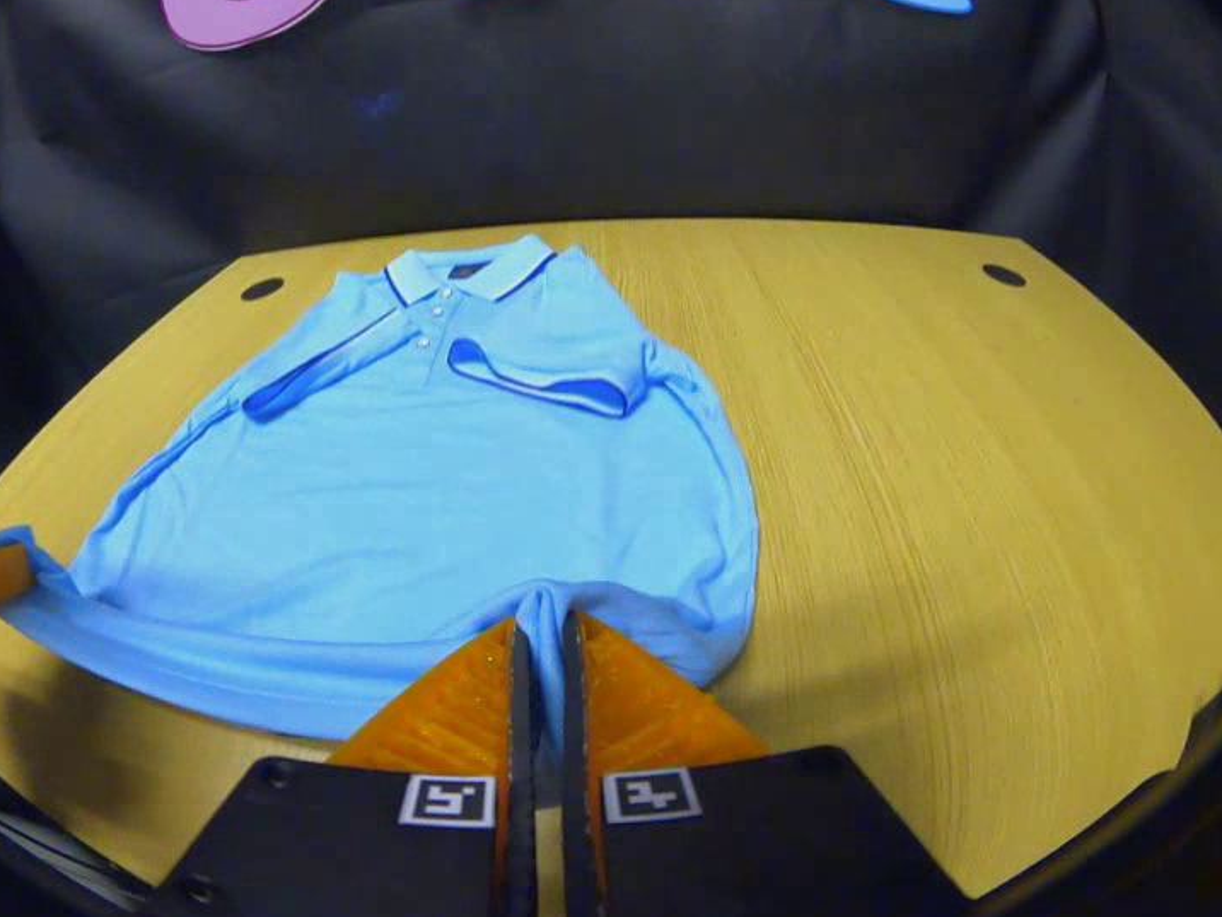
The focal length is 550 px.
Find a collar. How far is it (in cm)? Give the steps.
Position in the image: (514, 258)
Edge pixels: (391, 284), (547, 262)
Span in pixels = √((547 - 391)² + (284 - 262)²) = 158 px
Actual span ≈ 14.7 cm
Distance from the camera = focal length × actual span / span in pixels = 550 × 14.7 / 158 = 51.2 cm
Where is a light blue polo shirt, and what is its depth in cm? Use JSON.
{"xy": [461, 463], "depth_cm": 29.4}
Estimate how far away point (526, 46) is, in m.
0.47
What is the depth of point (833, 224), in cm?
54.9
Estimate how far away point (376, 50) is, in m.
0.47
